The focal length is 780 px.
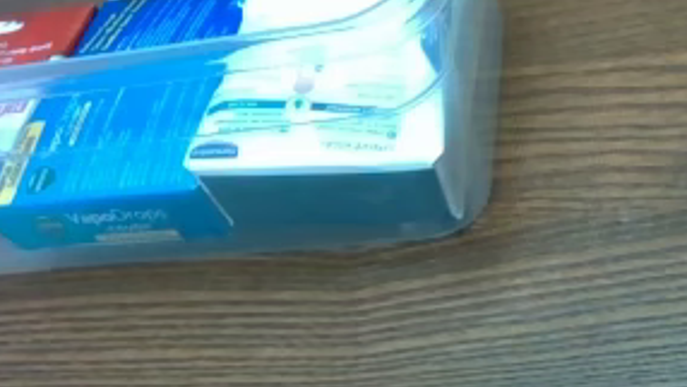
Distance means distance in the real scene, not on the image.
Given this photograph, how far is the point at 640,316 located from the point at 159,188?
152 mm

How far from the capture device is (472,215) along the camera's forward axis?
0.825 ft

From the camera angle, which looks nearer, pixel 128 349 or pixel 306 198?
pixel 306 198

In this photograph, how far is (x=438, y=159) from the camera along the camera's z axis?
8.81 inches

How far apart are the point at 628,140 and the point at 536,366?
0.086m

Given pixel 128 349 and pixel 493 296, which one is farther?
pixel 128 349

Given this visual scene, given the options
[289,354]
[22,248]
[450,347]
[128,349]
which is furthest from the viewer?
[22,248]

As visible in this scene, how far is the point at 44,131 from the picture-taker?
11.69 inches

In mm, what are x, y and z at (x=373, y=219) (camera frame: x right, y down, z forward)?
(11, 8, 250)

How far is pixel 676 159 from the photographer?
239 millimetres

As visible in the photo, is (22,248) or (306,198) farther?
(22,248)

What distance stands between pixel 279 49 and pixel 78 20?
142mm

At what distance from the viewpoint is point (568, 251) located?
0.235m

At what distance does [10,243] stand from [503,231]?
18.0 centimetres

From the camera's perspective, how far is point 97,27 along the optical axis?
0.339 metres

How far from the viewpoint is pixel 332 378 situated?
0.240 m

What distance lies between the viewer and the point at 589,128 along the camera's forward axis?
0.853 ft

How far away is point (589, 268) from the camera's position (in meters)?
0.229

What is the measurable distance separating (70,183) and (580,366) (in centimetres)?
17.3

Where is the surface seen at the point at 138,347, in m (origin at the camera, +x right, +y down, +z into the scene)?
(-0.066, 0.051, 0.276)

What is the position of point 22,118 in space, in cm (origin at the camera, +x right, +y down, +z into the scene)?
(-11.2, -2.6, 30.8)

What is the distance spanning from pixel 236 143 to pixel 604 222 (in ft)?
0.380

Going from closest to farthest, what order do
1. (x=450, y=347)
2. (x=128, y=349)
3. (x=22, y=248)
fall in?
(x=450, y=347), (x=128, y=349), (x=22, y=248)
